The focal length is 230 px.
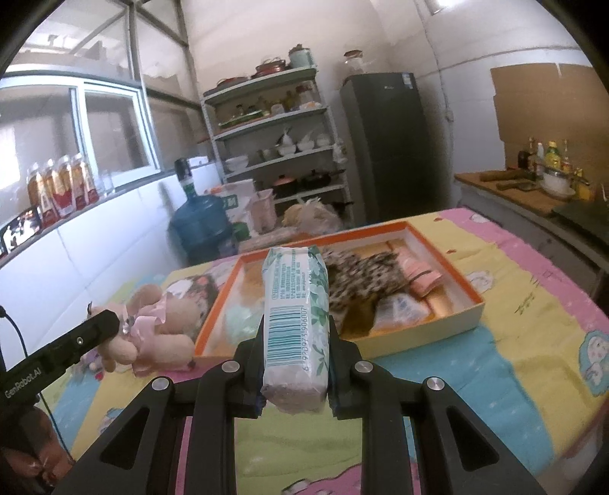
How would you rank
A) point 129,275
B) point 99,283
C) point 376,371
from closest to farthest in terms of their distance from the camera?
point 376,371
point 99,283
point 129,275

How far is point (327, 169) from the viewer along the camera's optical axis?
2.06 meters

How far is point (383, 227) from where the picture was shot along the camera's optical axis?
0.37 metres

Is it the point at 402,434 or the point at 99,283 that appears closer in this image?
the point at 402,434

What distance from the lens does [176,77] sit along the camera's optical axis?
154.8cm

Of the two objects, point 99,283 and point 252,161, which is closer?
point 99,283

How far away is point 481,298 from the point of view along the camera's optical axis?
17.3 cm

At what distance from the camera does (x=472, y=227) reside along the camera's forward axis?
0.35m

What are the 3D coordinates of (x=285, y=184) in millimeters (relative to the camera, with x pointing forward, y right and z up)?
(1943, -119, 650)

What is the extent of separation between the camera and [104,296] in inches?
20.00

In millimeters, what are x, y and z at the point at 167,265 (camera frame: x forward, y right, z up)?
(889, -561, -24)

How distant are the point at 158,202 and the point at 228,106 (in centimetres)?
149.6

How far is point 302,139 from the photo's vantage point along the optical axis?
1.77 metres

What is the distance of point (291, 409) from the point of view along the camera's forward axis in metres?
0.08

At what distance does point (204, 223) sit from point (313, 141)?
1252mm

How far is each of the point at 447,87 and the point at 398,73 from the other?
39.9 cm

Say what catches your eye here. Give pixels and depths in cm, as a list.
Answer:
- bunny [160, 331]: 12.4 cm
- small white packet [400, 310]: 19.9 cm
- leopard-print cloth [357, 281]: 21.4 cm
- orange-rimmed box [434, 254]: 27.7 cm

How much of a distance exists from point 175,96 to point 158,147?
24.44 inches
